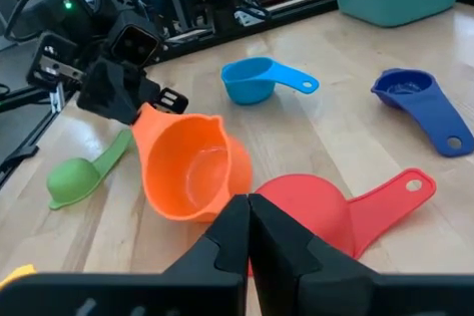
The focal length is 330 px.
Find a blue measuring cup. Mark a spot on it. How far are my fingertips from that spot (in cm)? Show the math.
Where the fingertips would meet: at (246, 206), depth ~ 10.9 cm
Blue measuring cup: at (247, 89), depth ~ 40.5 cm
Forward = object depth - fingertip depth = 40.5 - 10.9 = 29.6 cm
Right of the fingertips ~ 3.0 cm
Down from the fingertips ~ -9.5 cm
Total distance = sqrt(forward**2 + right**2 + down**2) = sqrt(29.6**2 + 3.0**2 + (-9.5)**2) = 31.2 cm
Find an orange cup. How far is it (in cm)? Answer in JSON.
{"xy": [195, 160], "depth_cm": 28.5}
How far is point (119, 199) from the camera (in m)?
0.339
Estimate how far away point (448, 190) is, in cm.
23.2
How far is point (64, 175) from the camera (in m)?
0.357
